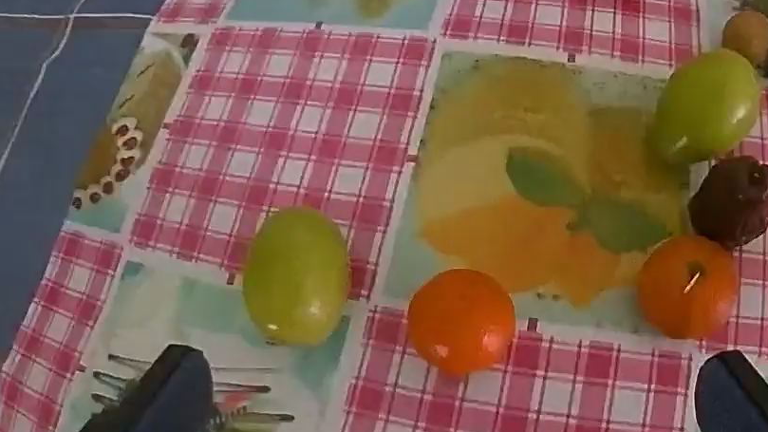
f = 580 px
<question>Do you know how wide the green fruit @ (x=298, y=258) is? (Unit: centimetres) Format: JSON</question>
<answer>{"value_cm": 3.7}</answer>
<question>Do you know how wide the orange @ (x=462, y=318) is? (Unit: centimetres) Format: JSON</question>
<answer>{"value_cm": 3.5}</answer>
